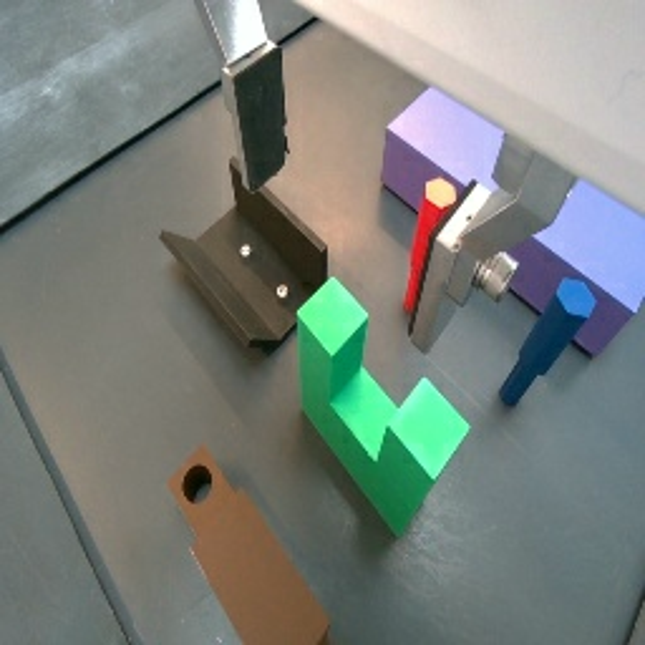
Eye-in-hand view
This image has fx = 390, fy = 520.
How far off is the surface at (180,66) from whoever took this picture?
=> 0.47 metres
How much more distant from the viewpoint is the dark fixture located at (245,265) than the blue peg located at (542,341)?
=> 0.11 metres
Which is more close to camera, the surface at (265,64) or the surface at (114,202)?
=> the surface at (265,64)
Compared with the surface at (618,343), is the surface at (384,485) farther from the camera? Return a boolean.
=> false
